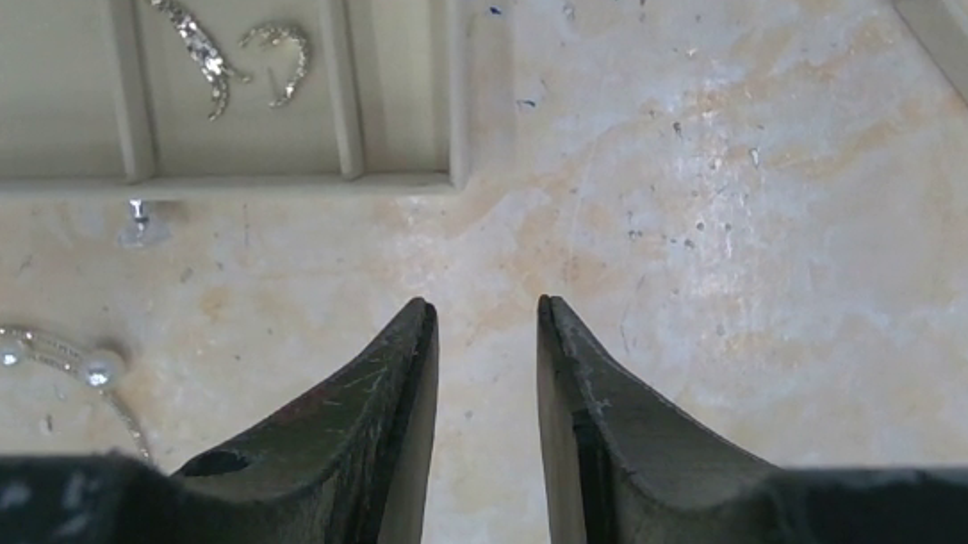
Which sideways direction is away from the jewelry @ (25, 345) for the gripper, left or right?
right
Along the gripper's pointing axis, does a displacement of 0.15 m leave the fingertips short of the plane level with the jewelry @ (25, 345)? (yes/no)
No.
